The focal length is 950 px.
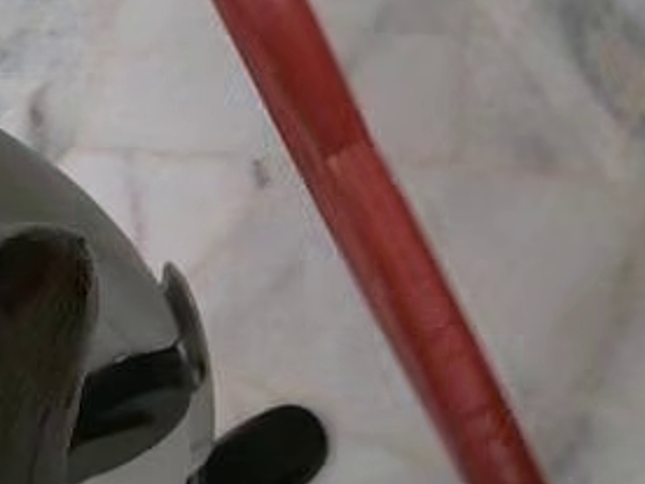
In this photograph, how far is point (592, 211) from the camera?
81.9cm

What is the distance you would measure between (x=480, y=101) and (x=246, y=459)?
394 millimetres

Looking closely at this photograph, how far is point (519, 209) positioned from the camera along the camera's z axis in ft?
2.72

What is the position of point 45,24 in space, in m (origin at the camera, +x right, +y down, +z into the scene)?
(-0.301, -0.236, 1.012)

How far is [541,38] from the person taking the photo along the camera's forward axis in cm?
90.8

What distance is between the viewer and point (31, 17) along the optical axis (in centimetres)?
101.9

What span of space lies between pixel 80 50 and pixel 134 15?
0.225 feet

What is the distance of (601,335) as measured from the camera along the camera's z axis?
2.508 ft

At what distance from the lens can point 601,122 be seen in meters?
0.86

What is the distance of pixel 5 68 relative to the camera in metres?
0.99

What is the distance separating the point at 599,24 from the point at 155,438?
66.5cm

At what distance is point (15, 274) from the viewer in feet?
0.27

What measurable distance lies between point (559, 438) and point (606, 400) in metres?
0.05

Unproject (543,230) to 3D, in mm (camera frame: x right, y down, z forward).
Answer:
(190, -10, 817)

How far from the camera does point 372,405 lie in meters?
0.76

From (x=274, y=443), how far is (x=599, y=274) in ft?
0.99

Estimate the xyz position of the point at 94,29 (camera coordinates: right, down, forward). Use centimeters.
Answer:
(-24.4, -22.7, 99.8)
